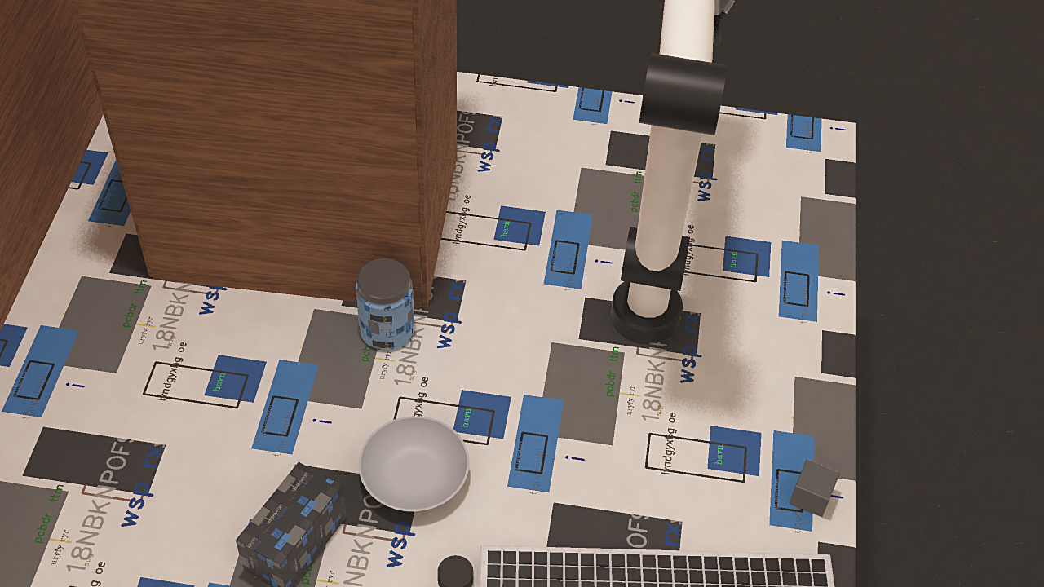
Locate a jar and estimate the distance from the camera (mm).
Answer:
(385,304), 1832 mm

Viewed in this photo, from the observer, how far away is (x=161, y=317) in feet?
6.346

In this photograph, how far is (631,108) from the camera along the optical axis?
7.286ft

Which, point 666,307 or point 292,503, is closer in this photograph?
point 292,503

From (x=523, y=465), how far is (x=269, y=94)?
570 mm

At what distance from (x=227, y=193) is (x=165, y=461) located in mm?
354

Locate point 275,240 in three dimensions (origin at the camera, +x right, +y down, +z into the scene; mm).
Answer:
(-331, -72, 1874)

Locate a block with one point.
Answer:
(814, 487)

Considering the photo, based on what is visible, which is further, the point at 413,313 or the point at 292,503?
the point at 413,313

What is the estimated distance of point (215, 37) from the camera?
1.597 meters

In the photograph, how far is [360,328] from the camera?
1.900m

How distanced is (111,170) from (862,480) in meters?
1.478

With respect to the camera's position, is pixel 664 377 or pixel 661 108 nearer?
pixel 661 108

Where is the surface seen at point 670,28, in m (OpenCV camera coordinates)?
(0.162, -0.291, 1.527)

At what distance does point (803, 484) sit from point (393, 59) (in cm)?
73.1

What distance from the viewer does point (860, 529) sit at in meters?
2.579

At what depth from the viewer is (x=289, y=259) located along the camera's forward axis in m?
1.904

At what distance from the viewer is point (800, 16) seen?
346.0 centimetres

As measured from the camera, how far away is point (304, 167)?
1.754m
